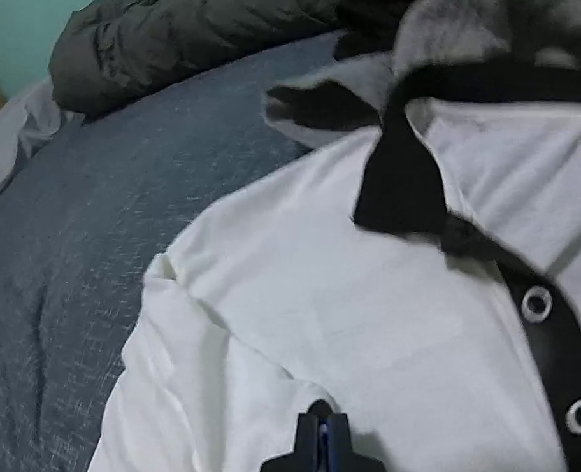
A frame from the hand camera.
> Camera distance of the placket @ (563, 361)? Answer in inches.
about 4.2 inches
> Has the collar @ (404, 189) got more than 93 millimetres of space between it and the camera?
yes
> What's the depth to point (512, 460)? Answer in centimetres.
about 9.7 centimetres
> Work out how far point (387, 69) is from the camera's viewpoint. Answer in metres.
about 0.254 metres
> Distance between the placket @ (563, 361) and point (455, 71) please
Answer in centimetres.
about 15.1 centimetres
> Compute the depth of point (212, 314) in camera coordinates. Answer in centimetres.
about 18.7 centimetres
